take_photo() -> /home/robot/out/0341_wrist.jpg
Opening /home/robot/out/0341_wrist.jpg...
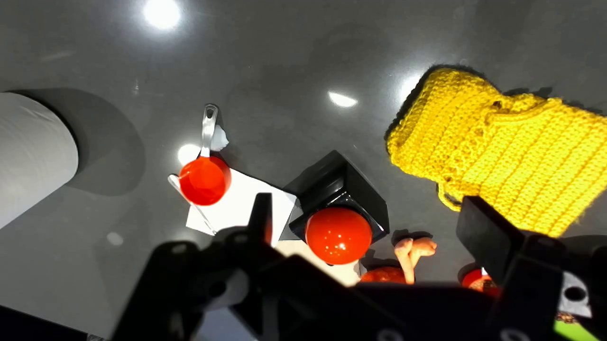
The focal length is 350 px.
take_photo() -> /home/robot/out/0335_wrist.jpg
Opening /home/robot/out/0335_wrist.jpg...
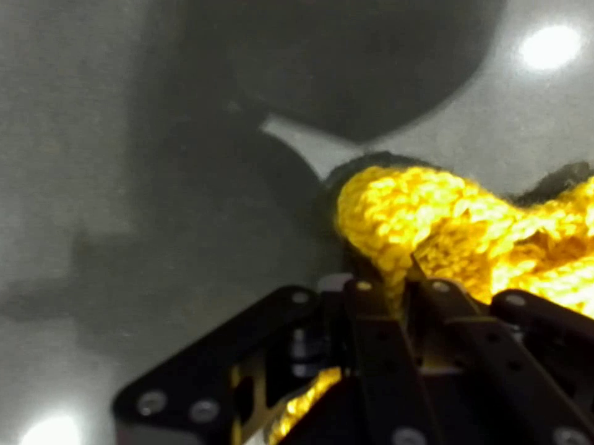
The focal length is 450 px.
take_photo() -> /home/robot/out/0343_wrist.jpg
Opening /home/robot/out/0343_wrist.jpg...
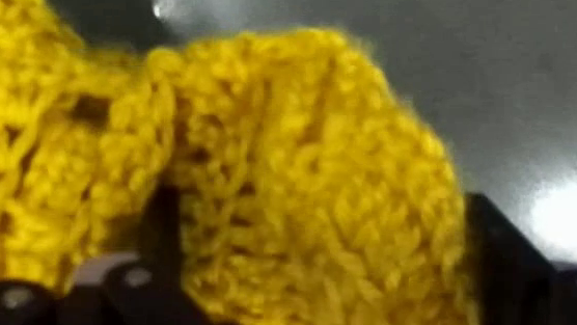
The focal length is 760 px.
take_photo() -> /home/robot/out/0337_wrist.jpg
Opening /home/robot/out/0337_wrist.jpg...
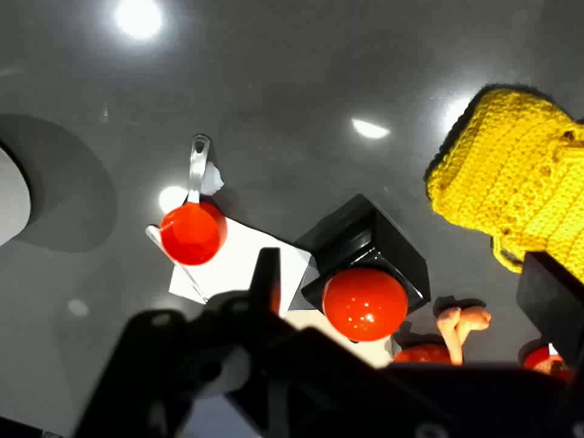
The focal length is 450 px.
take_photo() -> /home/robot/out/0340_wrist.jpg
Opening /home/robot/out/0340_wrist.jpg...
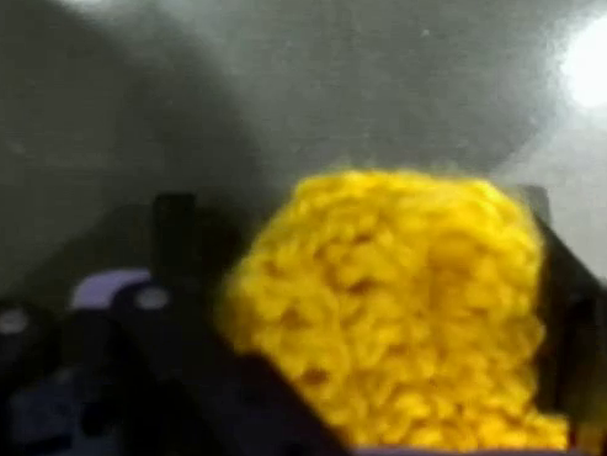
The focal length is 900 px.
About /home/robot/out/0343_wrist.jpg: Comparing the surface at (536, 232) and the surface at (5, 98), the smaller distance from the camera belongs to the surface at (5, 98).
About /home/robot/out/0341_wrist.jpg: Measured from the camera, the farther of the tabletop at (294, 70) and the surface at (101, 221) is the surface at (101, 221).
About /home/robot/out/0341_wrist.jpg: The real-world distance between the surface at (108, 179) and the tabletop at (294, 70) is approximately 0.366 metres.
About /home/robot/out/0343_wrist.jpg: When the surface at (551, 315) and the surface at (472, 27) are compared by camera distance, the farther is the surface at (472, 27).
